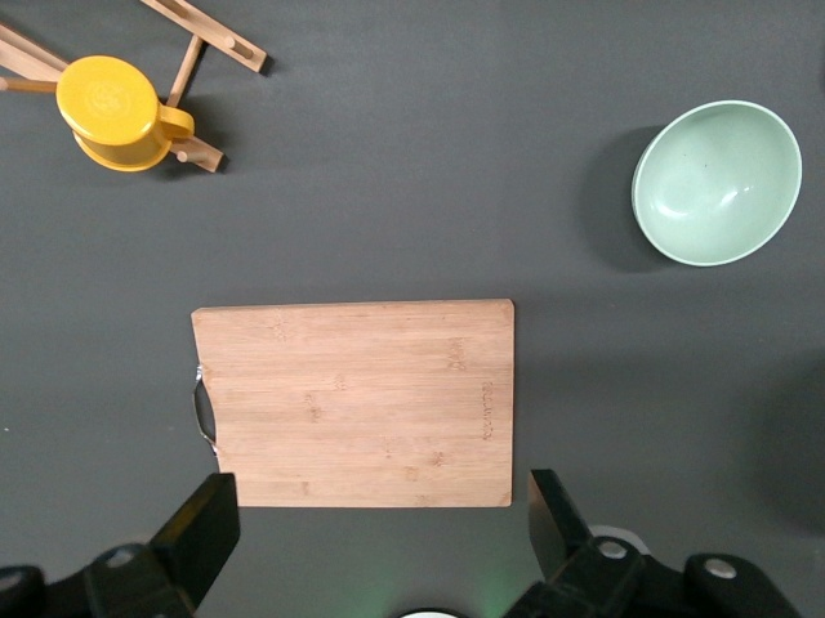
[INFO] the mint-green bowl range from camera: 45.7 cm.
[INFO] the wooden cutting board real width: 32.5 cm.
